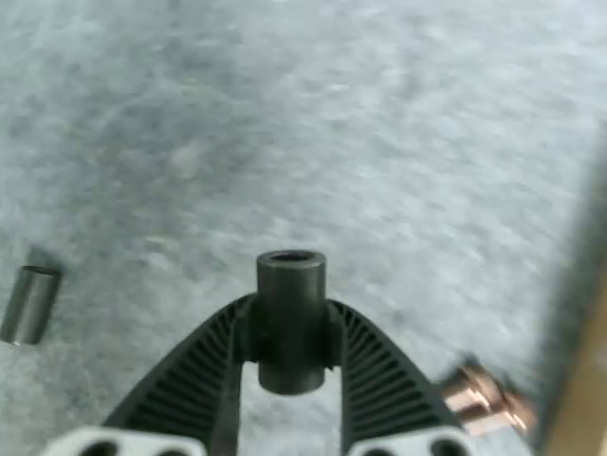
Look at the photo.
> What distance separates the point at 30,47 from the worktop located at 379,142 in centimetres? Format: JSON
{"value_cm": 18.3}
> how far away is the worktop located at 379,142 from the camera in this shot
Answer in centimetres. Format: JSON
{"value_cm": 21.2}
> Which sits closer to the camera, the point at 524,21 or the point at 243,328, in this frame? Format: JSON
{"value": "point at 243,328"}
> The point at 505,321 — depth in centimetres? Format: JSON
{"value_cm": 20.7}
> In this picture, how far from the camera is the point at 30,47 in centimetres? Format: JSON
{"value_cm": 21.6}
> Checking: how far is the point at 408,281 from my camera right now in centimetres? Format: JSON
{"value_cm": 20.8}
> Estimate the camera's range to the point at 89,215. Answer in centimetres. Format: JSON
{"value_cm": 21.2}
> Depth estimate for the point at 249,213, please. Answer in centimetres. Format: JSON
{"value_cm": 21.1}
